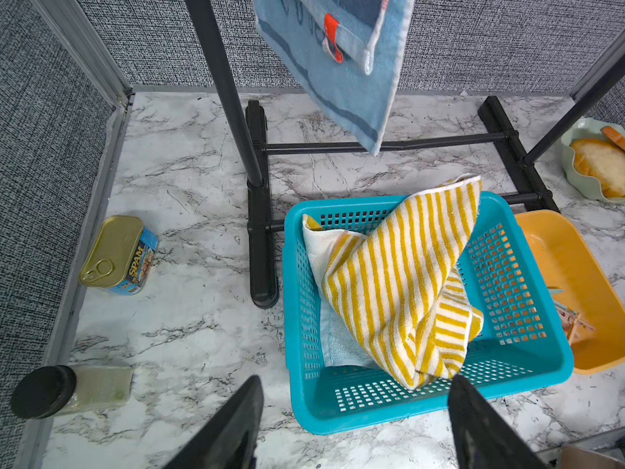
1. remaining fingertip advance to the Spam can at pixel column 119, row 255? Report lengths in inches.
9.4 inches.
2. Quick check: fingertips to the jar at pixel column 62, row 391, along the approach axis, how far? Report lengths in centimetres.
9.1 centimetres.
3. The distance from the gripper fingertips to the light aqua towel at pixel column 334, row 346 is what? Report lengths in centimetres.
28.2 centimetres.
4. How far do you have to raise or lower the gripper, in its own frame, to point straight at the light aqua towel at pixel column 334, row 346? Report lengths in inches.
Down by 7.8 inches.
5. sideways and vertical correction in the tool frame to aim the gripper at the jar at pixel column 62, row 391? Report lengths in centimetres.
Left by 26.3 centimetres and down by 13.4 centimetres.
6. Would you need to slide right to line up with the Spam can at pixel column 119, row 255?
No.
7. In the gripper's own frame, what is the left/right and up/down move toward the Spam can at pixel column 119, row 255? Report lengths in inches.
Left by 12.2 inches and down by 3.4 inches.
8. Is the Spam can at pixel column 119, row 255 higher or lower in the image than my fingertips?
Higher.
